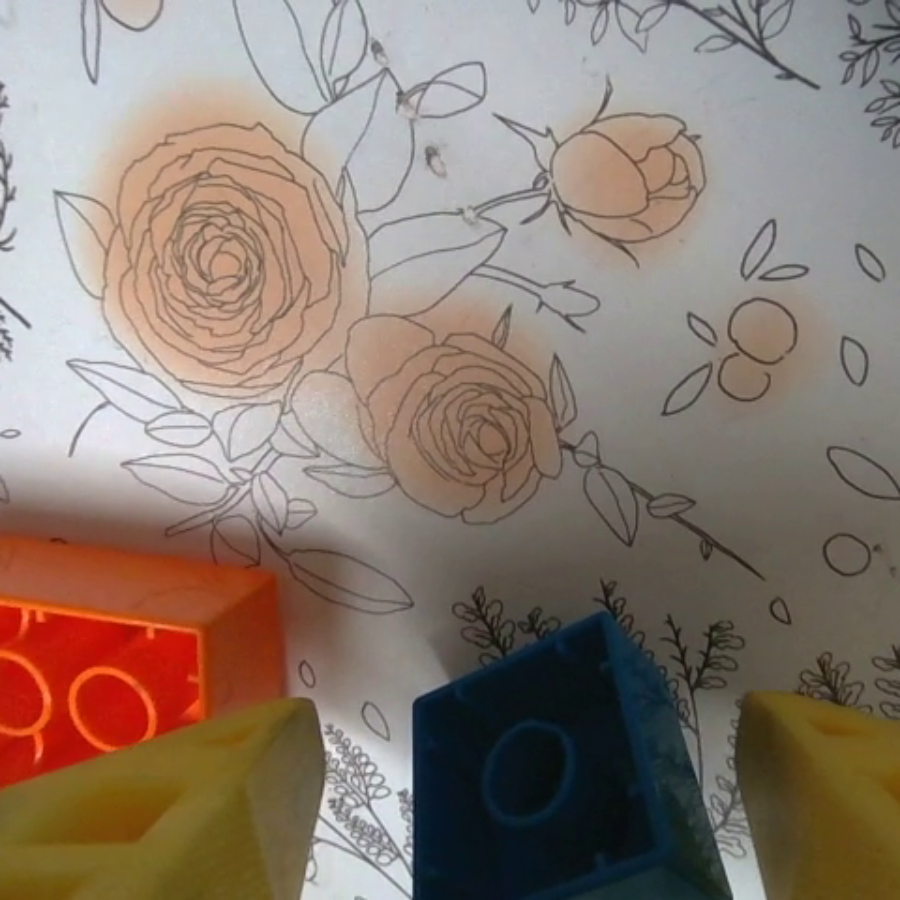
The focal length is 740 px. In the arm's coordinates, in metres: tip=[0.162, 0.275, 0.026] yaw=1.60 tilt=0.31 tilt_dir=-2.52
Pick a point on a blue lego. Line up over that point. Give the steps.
Blue lego: pixel (555, 777)
Where the gripper would land: (530, 728)
Error right in the image: about 0.004 m
Error up in the image: about -0.003 m
Image right, in the arm's axes = (cos(yaw), sin(yaw)) = (cos(1.60), sin(1.60)) = (-0.029, 1.000)
Image up, in the arm's axes = (-sin(yaw), cos(yaw)) = (-1.000, -0.029)
Move = error right * image right + error up * image up = 0.004 * (-0.029, 1.000) + (-0.003) * (-1.000, -0.029) = (0.003, 0.004) m
Target = tip + move = (0.162, 0.275) + (0.003, 0.004) = (0.165, 0.279) m
Length of the move = sqrt(0.003^2 + 0.004^2) = 0.005 m
Lined up before moving (within 0.02 m)? 0.005 < 0.02, so yes
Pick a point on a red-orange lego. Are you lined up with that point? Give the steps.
Red-orange lego: pixel (62, 655)
Where the gripper would land: (530, 728)
Error right in the image: about -0.065 m
Error up in the image: about 0.008 m
Image right, in the arm's axes = (cos(yaw), sin(yaw)) = (cos(1.60), sin(1.60)) = (-0.029, 1.000)
Image up, in the arm's axes = (-sin(yaw), cos(yaw)) = (-1.000, -0.029)
Move = error right * image right + error up * image up = -0.065 * (-0.029, 1.000) + 0.008 * (-1.000, -0.029) = (-0.006, -0.065) m
Target = tip + move = (0.162, 0.275) + (-0.006, -0.065) = (0.156, 0.210) m
Length of the move = sqrt((-0.006)^2 + (-0.065)^2) = 0.065 m
Lined up (within 0.02 m)? 0.065 >= 0.02, so no
